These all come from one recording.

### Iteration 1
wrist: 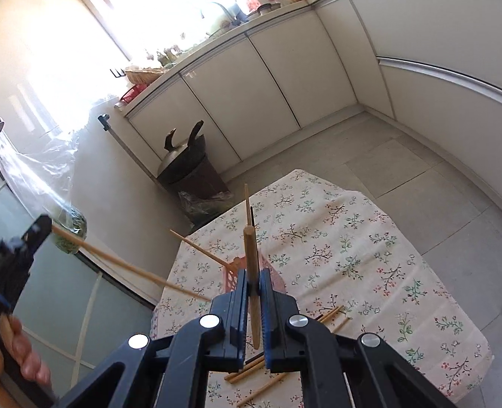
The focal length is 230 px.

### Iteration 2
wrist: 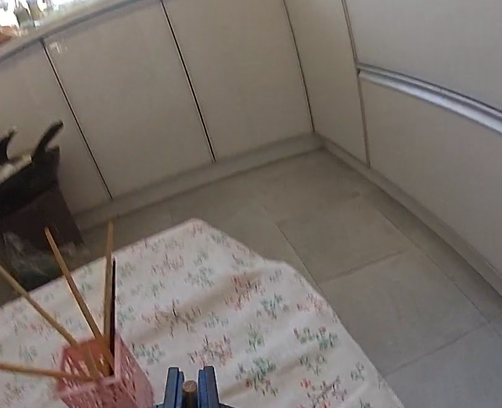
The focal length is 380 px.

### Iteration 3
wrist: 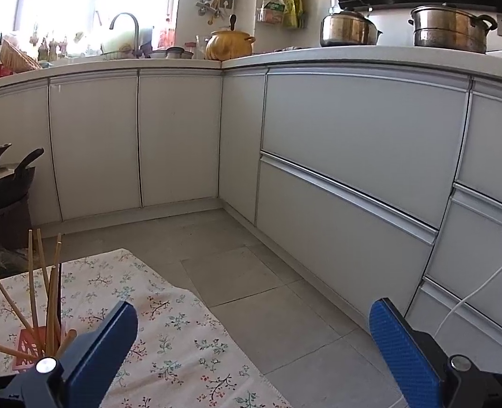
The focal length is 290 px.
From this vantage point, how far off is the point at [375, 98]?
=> 60.5 centimeters
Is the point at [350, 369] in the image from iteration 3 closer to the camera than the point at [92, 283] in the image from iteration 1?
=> no
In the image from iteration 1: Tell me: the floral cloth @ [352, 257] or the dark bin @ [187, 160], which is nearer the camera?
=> the floral cloth
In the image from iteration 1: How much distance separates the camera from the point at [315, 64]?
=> 105.5 centimeters
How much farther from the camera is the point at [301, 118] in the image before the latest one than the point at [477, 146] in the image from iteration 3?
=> 102.1 centimeters
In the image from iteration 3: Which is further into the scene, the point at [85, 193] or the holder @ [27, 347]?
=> the point at [85, 193]
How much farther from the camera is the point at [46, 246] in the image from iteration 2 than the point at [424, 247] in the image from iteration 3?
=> 50.9 centimeters
